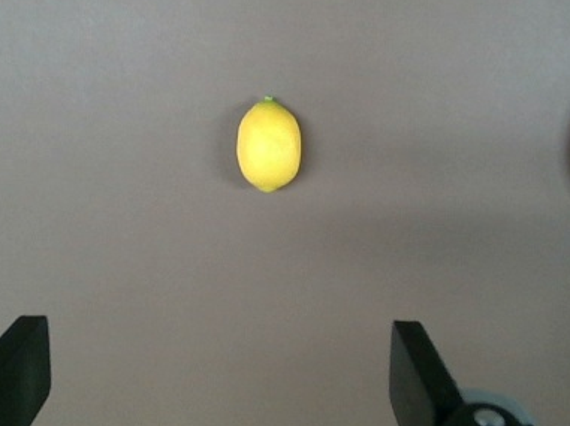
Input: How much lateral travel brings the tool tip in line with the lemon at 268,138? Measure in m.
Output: 0.020 m right
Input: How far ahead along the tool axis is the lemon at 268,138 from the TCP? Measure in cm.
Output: 38.5 cm
